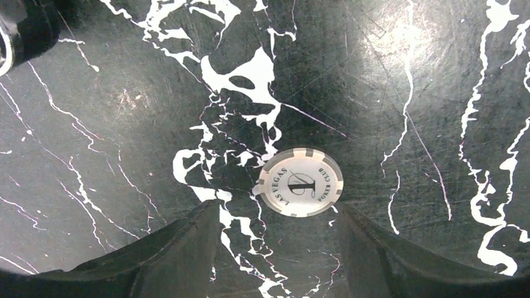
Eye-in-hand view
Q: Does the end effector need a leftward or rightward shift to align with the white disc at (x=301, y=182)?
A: Right, that's it.
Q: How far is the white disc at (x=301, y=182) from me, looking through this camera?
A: Looks like 5.9 inches.
